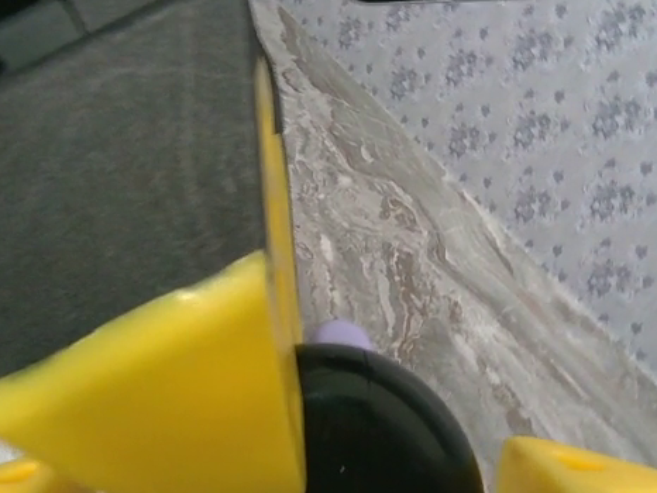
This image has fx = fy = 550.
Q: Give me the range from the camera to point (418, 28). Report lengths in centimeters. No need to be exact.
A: About 71 centimeters.
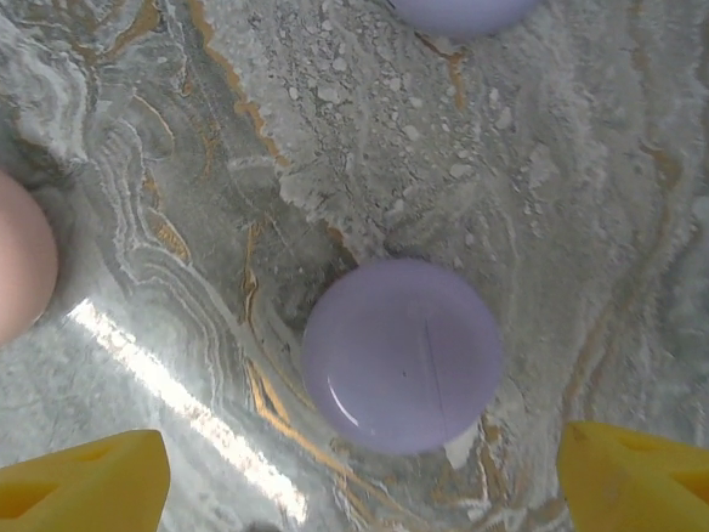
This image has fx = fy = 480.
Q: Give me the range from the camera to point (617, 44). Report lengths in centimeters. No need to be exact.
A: About 12 centimeters.
